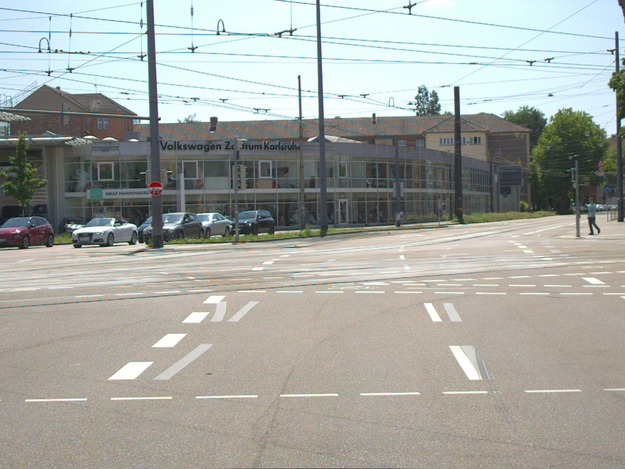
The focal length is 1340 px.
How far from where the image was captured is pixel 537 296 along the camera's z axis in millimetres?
22480

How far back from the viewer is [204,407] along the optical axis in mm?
10662

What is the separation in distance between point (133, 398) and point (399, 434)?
283 centimetres

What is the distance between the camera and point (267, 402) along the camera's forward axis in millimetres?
10981

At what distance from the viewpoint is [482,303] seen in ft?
69.4

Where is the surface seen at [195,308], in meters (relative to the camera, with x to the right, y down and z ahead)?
(-1.76, 1.10, 20.08)

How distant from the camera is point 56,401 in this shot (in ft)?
36.5

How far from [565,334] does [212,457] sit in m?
8.92

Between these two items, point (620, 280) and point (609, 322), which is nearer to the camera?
point (609, 322)

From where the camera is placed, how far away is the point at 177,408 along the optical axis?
1073 cm

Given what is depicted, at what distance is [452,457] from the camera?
27.4 feet

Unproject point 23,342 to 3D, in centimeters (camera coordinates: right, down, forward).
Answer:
(-341, 126, 1581)

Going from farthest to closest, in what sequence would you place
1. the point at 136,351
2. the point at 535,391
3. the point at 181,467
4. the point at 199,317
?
the point at 199,317 → the point at 136,351 → the point at 535,391 → the point at 181,467

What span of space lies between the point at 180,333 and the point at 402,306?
4656mm

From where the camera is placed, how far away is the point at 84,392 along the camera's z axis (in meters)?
11.8

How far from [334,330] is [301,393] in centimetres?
556

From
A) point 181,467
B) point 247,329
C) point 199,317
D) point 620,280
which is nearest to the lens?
point 181,467

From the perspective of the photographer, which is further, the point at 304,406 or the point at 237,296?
the point at 237,296

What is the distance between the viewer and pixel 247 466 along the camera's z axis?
817 cm

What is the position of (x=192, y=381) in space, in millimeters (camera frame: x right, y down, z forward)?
(-1110, 1348, 12404)

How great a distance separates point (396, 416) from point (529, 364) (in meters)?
3.85

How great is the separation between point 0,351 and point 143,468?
731 centimetres
